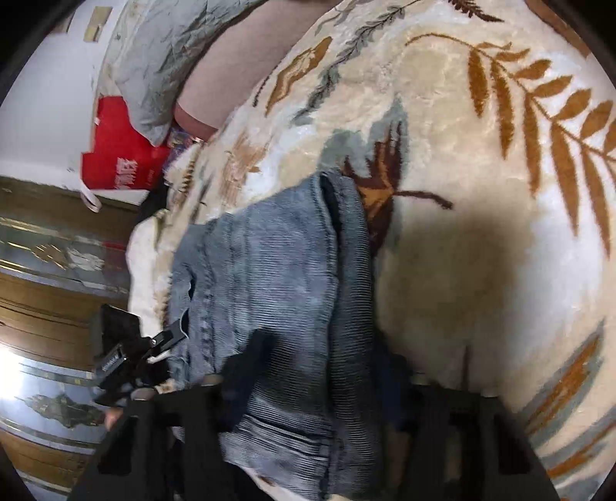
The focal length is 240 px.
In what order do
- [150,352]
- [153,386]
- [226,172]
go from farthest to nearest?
[226,172] → [153,386] → [150,352]

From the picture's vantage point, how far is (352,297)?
0.108m

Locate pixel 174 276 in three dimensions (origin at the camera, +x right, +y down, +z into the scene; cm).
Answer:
(-13.9, 0.5, 21.2)

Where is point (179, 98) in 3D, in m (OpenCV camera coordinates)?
(-0.367, -0.482, 0.452)

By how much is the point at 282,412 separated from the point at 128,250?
3.210 feet

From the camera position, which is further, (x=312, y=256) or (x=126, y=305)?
(x=126, y=305)

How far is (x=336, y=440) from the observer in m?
0.092

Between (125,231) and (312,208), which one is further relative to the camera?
(125,231)

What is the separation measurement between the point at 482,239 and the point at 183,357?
0.232m

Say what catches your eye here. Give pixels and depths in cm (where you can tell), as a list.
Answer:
- red bag (119, 158)
- grey pillow (169, 58)
- pants (269, 292): 12.5 cm

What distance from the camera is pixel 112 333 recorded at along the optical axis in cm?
20.4

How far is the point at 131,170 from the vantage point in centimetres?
57.5

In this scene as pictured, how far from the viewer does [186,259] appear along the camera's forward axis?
7.50 inches

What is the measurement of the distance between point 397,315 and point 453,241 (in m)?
0.042

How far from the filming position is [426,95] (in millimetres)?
91

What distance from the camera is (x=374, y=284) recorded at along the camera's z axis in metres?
0.117

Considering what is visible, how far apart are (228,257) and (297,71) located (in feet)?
0.958

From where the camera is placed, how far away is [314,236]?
116 millimetres
